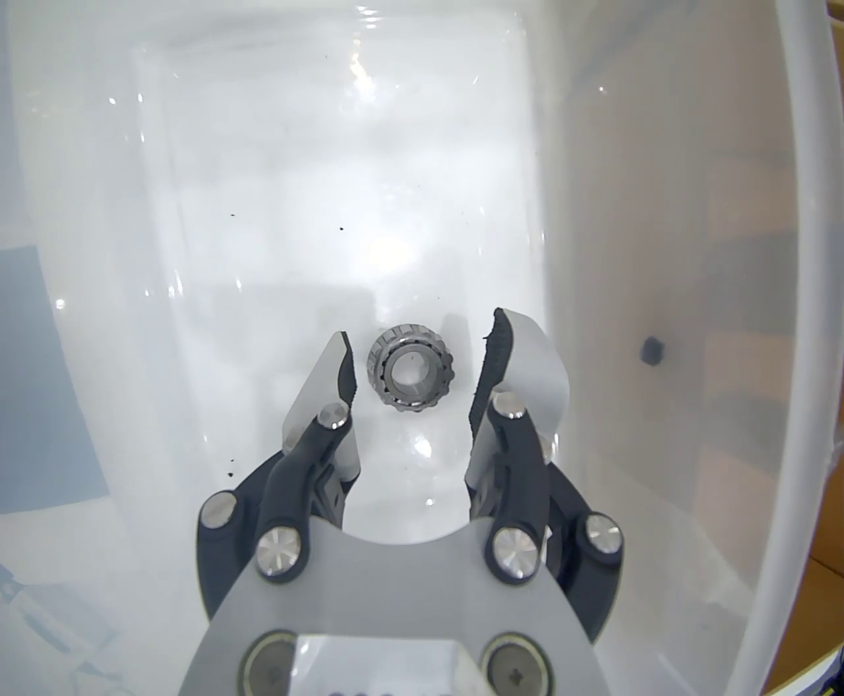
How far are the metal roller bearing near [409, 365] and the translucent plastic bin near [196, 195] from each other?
Approximately 11.4 cm.
